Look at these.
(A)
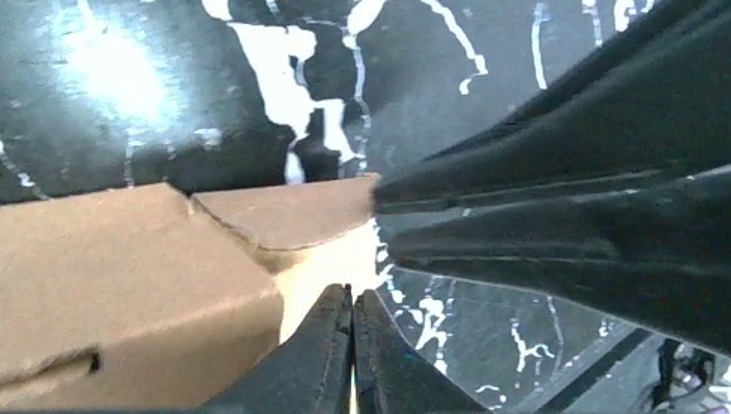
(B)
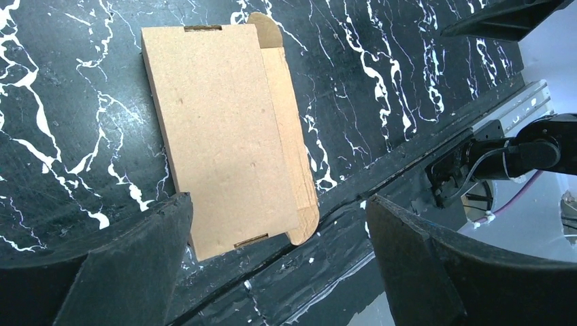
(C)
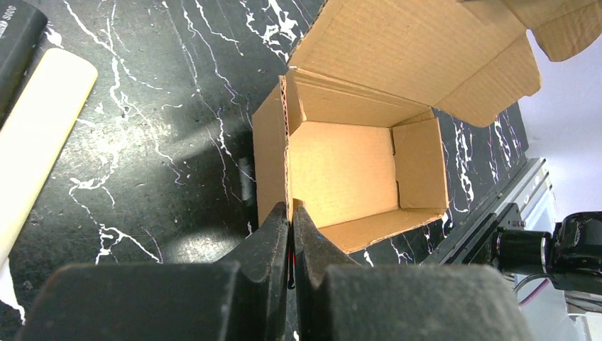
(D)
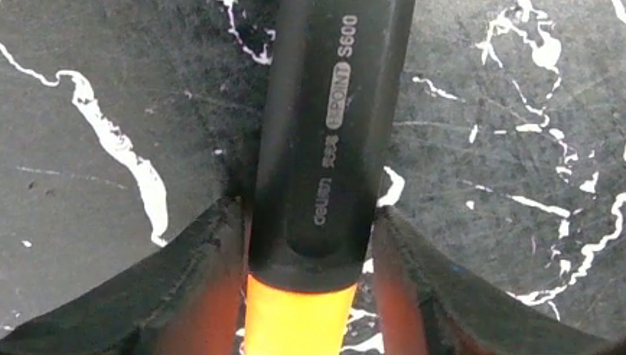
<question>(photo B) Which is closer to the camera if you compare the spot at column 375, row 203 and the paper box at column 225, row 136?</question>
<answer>spot at column 375, row 203</answer>
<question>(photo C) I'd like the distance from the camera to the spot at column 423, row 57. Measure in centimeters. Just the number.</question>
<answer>18.7</answer>
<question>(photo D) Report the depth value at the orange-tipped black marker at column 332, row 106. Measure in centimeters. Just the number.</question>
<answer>11.7</answer>
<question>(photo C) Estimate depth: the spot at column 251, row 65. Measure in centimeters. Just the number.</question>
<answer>23.7</answer>
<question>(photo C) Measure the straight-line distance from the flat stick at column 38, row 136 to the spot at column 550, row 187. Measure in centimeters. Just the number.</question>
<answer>81.6</answer>
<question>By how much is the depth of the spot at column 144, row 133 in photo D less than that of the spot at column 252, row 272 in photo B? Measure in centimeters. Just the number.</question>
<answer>16.9</answer>
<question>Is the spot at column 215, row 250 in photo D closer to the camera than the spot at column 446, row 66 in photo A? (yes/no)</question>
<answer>Yes.</answer>
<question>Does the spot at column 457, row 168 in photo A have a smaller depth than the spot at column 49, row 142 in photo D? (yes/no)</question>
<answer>Yes.</answer>
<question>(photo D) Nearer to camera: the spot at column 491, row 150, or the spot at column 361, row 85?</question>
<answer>spot at column 361, row 85</answer>
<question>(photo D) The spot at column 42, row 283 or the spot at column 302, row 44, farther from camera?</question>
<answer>spot at column 42, row 283</answer>
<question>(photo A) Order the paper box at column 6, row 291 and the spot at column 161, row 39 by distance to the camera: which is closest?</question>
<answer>paper box at column 6, row 291</answer>
